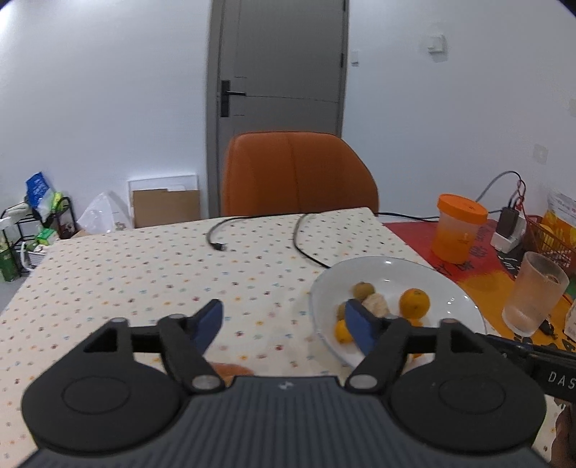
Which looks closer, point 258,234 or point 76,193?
point 258,234

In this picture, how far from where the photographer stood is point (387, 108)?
1.191 metres

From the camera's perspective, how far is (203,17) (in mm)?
1125

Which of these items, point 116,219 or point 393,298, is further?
point 116,219

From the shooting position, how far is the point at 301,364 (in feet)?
0.789

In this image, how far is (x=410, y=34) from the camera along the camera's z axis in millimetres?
865

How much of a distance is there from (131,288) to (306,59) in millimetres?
1660

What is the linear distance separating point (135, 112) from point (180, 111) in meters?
0.289

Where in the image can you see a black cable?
(295, 237)

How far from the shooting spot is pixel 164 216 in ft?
5.131

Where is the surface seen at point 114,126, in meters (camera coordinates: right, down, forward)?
(-1.051, -0.701, 1.293)

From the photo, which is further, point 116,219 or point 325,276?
point 116,219

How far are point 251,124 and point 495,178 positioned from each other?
134.7 centimetres

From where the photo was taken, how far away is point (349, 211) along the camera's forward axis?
1.908ft

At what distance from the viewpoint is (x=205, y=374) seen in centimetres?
6.2

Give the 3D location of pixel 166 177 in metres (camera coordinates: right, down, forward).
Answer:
(-0.749, -0.399, 1.531)

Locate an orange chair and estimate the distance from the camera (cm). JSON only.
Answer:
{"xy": [298, 172], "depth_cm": 71.6}

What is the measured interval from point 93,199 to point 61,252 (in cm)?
122.4

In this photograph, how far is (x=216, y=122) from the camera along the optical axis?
57.63 inches

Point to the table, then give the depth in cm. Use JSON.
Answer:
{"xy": [151, 273], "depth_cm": 35.2}
